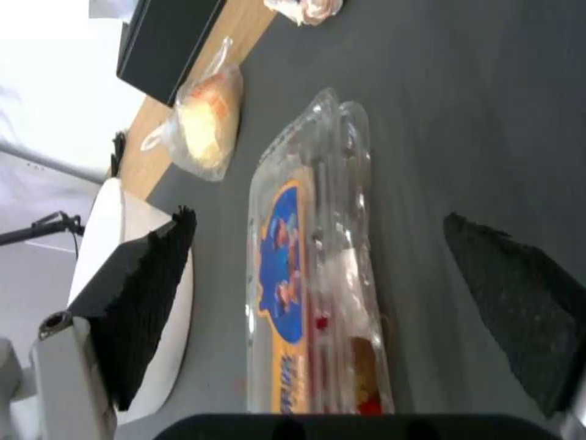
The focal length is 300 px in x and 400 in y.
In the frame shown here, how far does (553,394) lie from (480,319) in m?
0.079

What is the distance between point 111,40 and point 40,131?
32.9 centimetres

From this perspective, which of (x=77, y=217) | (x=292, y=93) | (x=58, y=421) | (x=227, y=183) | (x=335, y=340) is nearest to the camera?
(x=58, y=421)

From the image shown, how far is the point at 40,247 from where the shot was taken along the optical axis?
1065mm

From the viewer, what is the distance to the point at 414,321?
0.555 feet

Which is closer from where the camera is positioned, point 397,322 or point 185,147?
point 397,322

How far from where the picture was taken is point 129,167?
69.9 cm

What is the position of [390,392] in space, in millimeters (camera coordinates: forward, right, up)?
(156, 51, -69)

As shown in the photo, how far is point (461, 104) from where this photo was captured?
17.3cm

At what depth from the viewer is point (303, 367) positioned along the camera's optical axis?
0.156m

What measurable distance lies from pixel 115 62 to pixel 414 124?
0.685 m

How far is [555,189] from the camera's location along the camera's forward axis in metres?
0.136

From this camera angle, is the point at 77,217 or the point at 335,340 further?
the point at 77,217

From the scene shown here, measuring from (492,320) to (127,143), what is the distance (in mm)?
849

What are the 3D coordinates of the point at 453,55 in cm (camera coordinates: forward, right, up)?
(18.2, 9.9, 7.6)

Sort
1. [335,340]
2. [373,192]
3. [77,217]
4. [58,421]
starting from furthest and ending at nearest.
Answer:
1. [77,217]
2. [373,192]
3. [335,340]
4. [58,421]

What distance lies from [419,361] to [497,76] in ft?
0.414

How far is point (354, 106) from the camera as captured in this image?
8.91 inches

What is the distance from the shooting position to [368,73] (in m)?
0.226

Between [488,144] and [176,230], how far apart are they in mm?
161

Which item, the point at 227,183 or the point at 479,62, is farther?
the point at 227,183

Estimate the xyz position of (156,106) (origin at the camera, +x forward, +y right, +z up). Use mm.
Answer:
(627, -292, 179)

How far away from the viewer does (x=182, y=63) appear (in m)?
0.509
